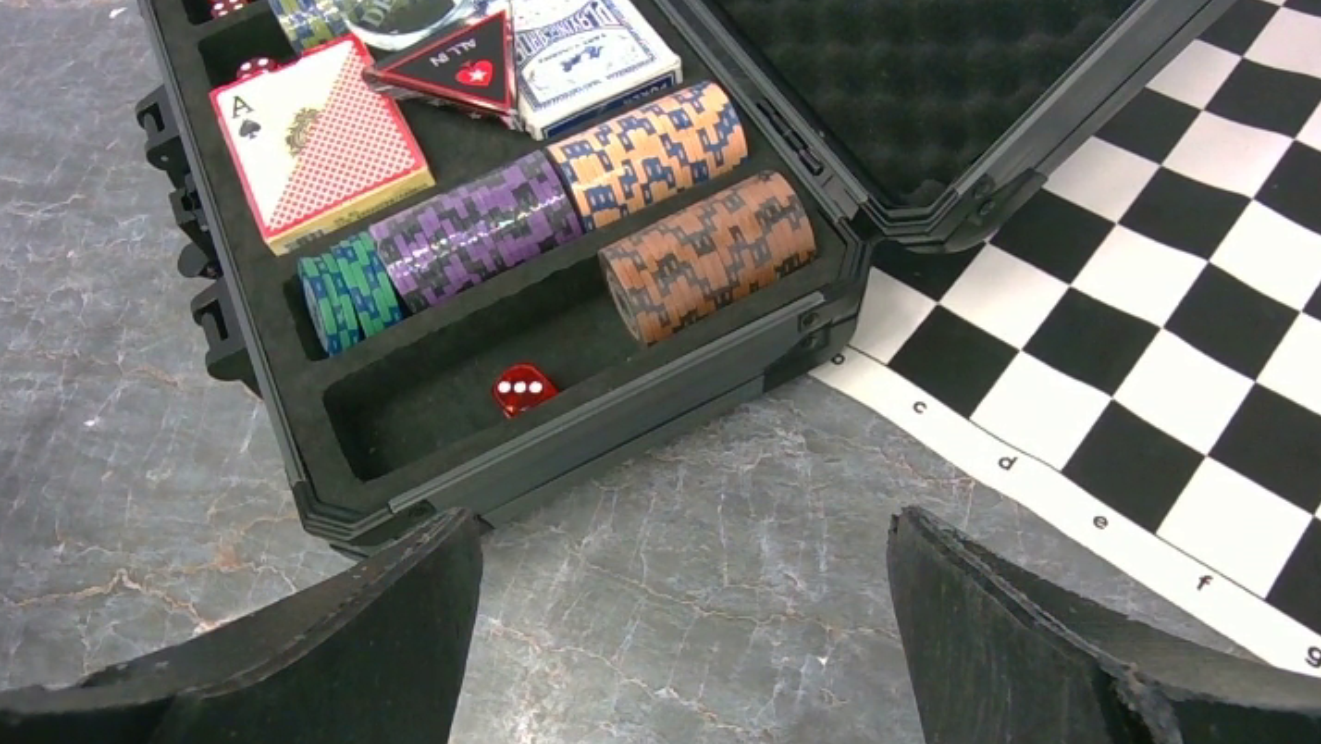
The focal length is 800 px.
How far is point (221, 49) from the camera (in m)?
0.36
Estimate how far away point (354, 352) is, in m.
0.27
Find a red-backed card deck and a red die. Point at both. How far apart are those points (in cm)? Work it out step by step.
Red-backed card deck: at (322, 143), depth ≈ 30.6 cm
Red die: at (524, 387), depth ≈ 26.9 cm
Offset across the image ≈ 12.9 cm
Depth offset = 30.6 − 26.9 = 3.7 cm
Straight-line distance = √(offset across the image² + depth offset²) = √(12.9² + 3.7²) = 13.4 cm
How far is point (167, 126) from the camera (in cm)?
33.4
